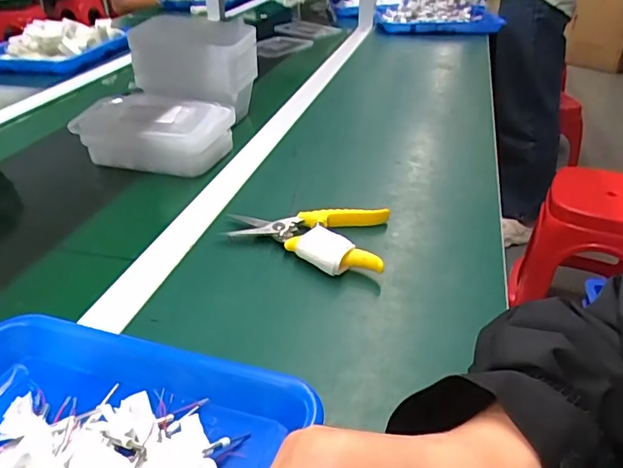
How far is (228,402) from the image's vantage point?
1.113ft

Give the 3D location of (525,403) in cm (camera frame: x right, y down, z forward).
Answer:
(9.1, 7.2, 21.9)

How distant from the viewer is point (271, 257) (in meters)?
0.49

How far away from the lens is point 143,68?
761mm

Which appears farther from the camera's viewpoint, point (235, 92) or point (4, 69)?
point (4, 69)

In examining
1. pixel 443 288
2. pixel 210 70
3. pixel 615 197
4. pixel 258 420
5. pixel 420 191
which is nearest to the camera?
pixel 258 420

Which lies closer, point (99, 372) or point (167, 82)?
point (99, 372)

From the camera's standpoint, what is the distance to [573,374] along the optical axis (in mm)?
267

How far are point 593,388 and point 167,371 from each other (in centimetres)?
26.1

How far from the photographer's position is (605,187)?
1.25 meters

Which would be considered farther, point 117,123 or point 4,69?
point 4,69

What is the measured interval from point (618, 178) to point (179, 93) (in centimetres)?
111.0

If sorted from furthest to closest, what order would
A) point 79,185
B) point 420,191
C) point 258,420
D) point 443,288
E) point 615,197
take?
point 615,197, point 79,185, point 420,191, point 443,288, point 258,420

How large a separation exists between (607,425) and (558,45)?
158.8 centimetres

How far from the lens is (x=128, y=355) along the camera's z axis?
1.183 ft

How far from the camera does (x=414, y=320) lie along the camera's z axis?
42.2 cm

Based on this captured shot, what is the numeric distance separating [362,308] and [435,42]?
99.4cm

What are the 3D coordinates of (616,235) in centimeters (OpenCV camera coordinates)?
(67.4, 0.4, 113.4)

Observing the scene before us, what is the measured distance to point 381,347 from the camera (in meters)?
0.40

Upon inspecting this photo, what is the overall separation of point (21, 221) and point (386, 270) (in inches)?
38.53

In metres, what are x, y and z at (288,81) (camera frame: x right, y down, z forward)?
(-0.042, -0.282, 0.949)

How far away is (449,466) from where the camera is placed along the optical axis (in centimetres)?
18.1

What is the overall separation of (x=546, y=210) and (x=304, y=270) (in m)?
1.02
